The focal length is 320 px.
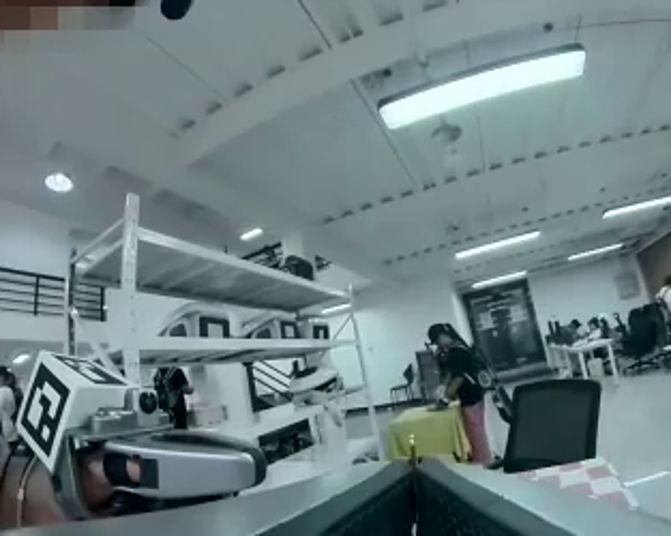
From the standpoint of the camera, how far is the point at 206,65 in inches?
67.92

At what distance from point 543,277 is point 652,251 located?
213.8 cm

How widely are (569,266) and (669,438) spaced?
9.864 feet

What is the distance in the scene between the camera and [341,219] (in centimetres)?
372.8

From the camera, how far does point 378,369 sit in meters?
5.038

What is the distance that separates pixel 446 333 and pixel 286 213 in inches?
76.71

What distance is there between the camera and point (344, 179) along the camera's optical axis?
3006 millimetres

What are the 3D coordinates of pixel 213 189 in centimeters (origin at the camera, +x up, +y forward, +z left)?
(60.4, 253.8, 95.0)

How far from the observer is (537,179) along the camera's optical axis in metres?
3.160

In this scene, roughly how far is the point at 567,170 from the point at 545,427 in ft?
10.385

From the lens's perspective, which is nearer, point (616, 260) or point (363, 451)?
point (363, 451)

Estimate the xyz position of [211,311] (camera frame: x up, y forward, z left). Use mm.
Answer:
(-228, 1772, 679)

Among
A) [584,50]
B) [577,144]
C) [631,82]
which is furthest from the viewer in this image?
[577,144]

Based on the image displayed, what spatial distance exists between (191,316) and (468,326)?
4110 millimetres

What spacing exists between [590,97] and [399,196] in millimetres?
2041

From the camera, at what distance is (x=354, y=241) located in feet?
14.368

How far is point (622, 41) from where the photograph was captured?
1431mm

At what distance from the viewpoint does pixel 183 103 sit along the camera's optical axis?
195.5 centimetres

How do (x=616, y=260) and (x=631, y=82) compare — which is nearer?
(x=631, y=82)

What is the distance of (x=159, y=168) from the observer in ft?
7.100

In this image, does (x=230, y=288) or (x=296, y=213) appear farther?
(x=296, y=213)

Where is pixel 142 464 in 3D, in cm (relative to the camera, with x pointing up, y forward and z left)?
(-12.3, 18.7, 13.4)

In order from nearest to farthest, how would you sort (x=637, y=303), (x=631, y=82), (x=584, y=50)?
(x=584, y=50), (x=631, y=82), (x=637, y=303)
